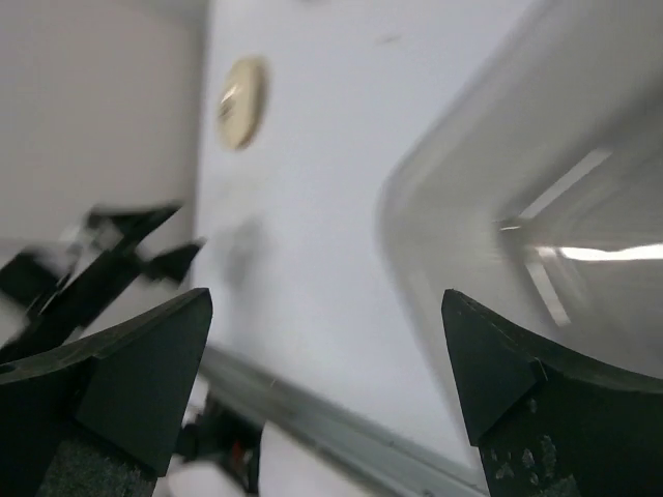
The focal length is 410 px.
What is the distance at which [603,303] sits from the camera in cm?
24.6

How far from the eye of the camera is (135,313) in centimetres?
81.2

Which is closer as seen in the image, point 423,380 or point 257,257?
point 423,380

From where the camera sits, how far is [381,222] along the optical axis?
0.40 meters

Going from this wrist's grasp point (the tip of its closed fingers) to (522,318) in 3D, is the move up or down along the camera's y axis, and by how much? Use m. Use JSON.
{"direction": "down", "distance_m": 0.032}

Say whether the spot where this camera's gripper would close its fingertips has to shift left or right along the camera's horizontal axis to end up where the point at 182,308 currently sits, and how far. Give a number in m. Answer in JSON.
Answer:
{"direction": "left", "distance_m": 0.042}

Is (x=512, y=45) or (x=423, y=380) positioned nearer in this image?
(x=512, y=45)

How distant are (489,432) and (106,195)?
868mm

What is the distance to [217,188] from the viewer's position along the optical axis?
0.74 metres

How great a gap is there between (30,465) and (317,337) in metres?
0.41

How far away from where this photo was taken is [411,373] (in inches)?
14.22

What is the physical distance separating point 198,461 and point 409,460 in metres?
0.36

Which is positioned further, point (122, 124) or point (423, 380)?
point (122, 124)

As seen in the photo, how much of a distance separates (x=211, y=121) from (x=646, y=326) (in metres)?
0.76

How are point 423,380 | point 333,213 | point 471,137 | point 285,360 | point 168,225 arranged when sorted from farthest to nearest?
point 168,225, point 285,360, point 333,213, point 423,380, point 471,137

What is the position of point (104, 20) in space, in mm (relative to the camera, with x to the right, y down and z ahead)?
(-477, -455, 810)

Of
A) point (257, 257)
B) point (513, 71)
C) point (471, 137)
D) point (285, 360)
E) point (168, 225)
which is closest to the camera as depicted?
point (513, 71)

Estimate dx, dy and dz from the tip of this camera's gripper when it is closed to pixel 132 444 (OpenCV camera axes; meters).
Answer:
(-0.043, 0.027, -0.055)

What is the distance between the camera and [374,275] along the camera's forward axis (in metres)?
0.40

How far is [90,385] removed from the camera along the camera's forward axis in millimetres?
78

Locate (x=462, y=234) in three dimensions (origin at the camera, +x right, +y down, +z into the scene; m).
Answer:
(0.098, -0.009, 0.327)

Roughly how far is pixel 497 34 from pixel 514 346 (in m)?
0.30

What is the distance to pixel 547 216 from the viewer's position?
0.28 meters

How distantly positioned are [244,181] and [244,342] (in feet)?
0.82

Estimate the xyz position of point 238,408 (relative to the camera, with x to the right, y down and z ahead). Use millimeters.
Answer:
(-156, 250, 621)

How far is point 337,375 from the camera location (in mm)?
442

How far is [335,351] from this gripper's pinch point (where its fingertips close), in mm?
314
